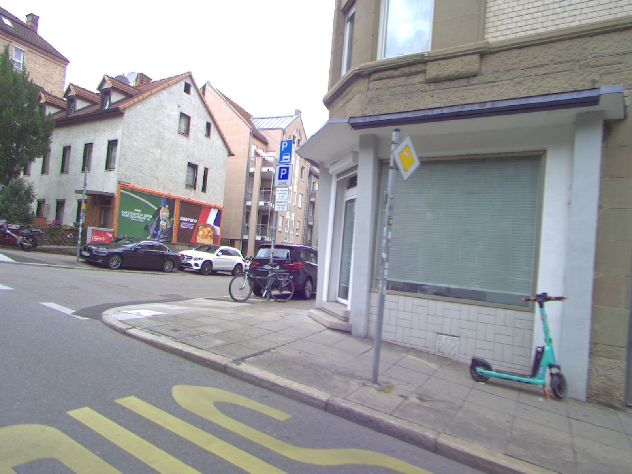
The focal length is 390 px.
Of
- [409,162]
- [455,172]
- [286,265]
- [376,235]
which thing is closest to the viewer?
[409,162]

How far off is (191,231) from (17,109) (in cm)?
1020

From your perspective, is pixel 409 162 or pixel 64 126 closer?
pixel 409 162

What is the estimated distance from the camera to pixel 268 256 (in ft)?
40.3

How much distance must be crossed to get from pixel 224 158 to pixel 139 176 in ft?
22.2

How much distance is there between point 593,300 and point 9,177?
954 inches

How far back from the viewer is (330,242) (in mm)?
8196

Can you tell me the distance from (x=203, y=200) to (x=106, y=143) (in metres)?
6.38

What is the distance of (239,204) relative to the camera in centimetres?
3228

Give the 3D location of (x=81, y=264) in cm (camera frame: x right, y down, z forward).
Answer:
(-933, 105, 1549)

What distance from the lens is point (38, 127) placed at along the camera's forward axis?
19397 mm

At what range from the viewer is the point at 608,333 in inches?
190

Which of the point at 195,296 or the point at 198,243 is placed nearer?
the point at 195,296

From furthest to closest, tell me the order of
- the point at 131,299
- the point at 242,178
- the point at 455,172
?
the point at 242,178 > the point at 131,299 > the point at 455,172

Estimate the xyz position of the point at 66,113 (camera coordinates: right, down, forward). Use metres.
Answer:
(-14.85, -7.05, 23.41)

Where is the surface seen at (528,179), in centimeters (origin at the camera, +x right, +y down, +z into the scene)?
(303, -78, 557)

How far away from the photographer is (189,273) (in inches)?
785

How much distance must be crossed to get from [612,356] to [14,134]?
23.2 metres

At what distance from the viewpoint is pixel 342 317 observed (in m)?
7.01

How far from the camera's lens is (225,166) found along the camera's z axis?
27107mm

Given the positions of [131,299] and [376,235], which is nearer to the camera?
[376,235]

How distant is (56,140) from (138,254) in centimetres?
1236

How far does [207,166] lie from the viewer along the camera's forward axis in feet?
84.1
